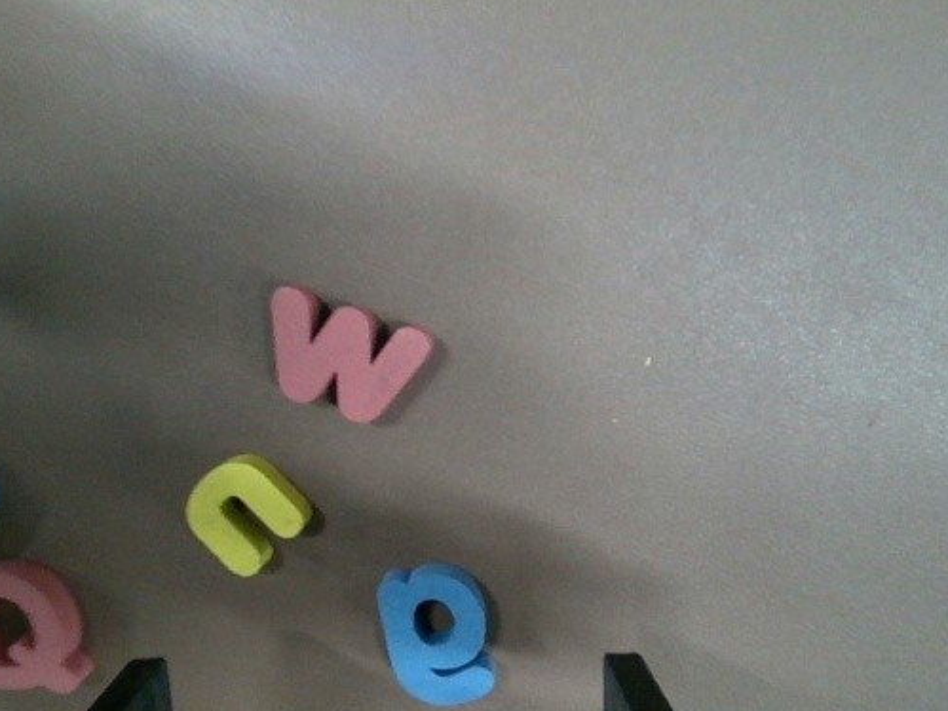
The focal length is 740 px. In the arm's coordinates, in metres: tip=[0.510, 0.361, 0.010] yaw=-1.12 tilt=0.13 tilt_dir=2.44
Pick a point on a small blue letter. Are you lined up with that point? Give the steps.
Small blue letter: at (437, 637)
Spot straight below the gripper: (395, 646)
Error right in the image ≈ 0.010 m
Error up in the image ≈ 0.001 m
Image right, in the arm's axes = (cos(yaw), sin(yaw)) = (cos(-1.12), sin(-1.12)) = (0.436, -0.900)
Image up, in the arm's axes = (-sin(yaw), cos(yaw)) = (0.900, 0.436)
Move = error right × image right + error up × image up = 0.010 × (0.436, -0.900) + 0.001 × (0.900, 0.436) = (0.005, -0.009) m
New position = tip + move = (0.510, 0.361) + (0.005, -0.009) = (0.515, 0.352) m
Distance to move = √(0.005² + (-0.009)²) = 0.010 m
Lined up (within 0.02 m)? 0.010 < 0.02, so yes
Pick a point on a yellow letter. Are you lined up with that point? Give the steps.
Yellow letter: at (247, 512)
Spot straight below the gripper: (395, 646)
Error right in the image ≈ -0.037 m
Error up in the image ≈ 0.030 m
Image right, in the arm's axes = (cos(yaw), sin(yaw)) = (cos(-1.12), sin(-1.12)) = (0.436, -0.900)
Image up, in the arm's axes = (-sin(yaw), cos(yaw)) = (0.900, 0.436)
Move = error right × image right + error up × image up = -0.037 × (0.436, -0.900) + 0.030 × (0.900, 0.436) = (0.011, 0.046) m
New position = tip + move = (0.510, 0.361) + (0.011, 0.046) = (0.521, 0.407) m
Distance to move = √(0.011² + 0.046²) = 0.047 m
Lined up (within 0.02 m)? 0.047 ≥ 0.02, so no
